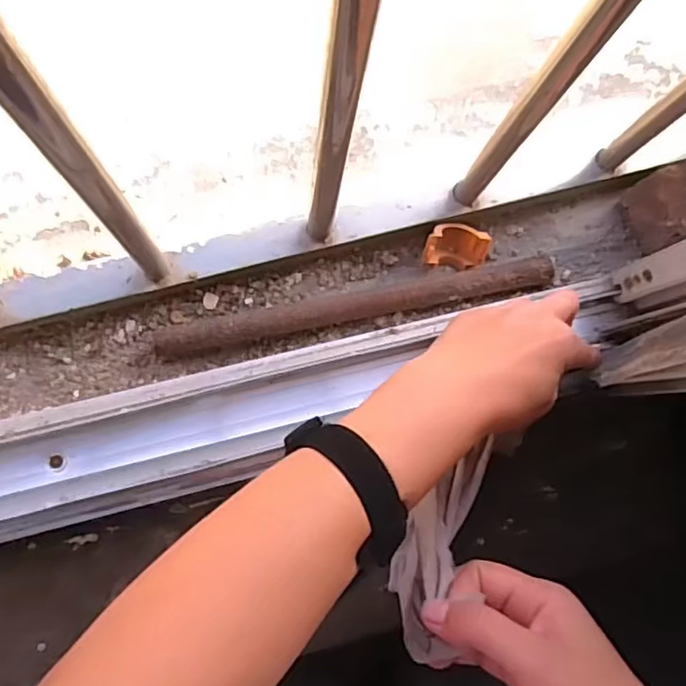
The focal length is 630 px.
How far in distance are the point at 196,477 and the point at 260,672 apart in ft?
0.68

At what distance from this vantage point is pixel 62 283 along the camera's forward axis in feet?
1.46

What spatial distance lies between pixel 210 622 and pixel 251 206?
33.3 centimetres

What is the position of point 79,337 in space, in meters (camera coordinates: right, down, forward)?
(-0.193, -0.004, 0.457)

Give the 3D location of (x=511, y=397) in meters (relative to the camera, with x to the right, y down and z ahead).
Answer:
(0.094, 0.030, 0.349)

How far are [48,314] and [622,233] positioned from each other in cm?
44.6

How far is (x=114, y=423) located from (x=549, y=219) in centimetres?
37.2

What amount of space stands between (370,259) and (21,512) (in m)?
0.30

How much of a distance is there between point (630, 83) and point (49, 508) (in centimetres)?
56.8

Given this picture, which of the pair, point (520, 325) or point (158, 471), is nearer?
point (520, 325)

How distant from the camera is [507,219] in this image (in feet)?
1.65

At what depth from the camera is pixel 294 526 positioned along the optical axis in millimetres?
267

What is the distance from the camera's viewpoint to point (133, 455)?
17.25 inches

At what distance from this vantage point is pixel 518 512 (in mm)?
479

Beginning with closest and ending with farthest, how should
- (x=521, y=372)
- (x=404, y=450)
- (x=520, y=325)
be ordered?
(x=404, y=450), (x=521, y=372), (x=520, y=325)

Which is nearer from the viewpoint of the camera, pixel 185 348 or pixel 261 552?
pixel 261 552

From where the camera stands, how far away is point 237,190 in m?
0.49

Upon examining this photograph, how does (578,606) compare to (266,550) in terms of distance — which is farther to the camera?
(578,606)

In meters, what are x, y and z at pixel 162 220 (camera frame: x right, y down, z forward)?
(-0.138, -0.093, 0.476)

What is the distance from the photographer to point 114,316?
1.516ft

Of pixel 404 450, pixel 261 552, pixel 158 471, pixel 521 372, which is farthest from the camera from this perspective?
pixel 158 471

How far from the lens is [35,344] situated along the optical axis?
45.2cm

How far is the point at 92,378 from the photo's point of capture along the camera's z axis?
455mm
